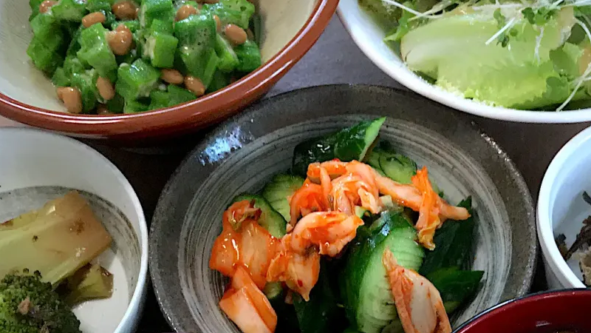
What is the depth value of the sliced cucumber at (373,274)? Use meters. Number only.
0.321
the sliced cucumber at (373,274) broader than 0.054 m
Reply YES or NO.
NO
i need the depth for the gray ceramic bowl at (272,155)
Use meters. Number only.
0.365
